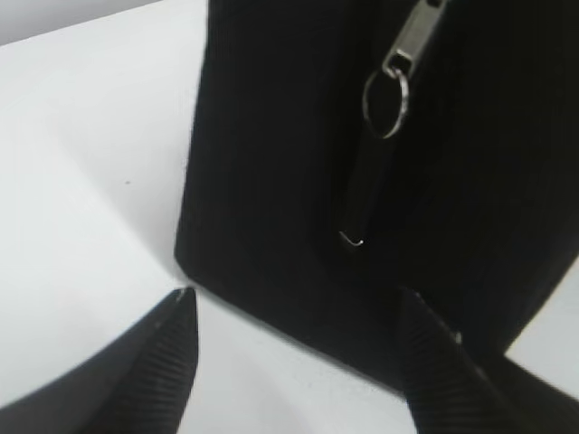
(1) How much distance separates the camera from the spot at pixel (534, 411)?
Solution: Around 67 mm.
(2) How much distance separates the camera from the spot at pixel (96, 360)?
Solution: Around 82 mm.
(3) How much distance separates the camera from the spot at pixel (423, 408)?
Solution: Around 101 mm.
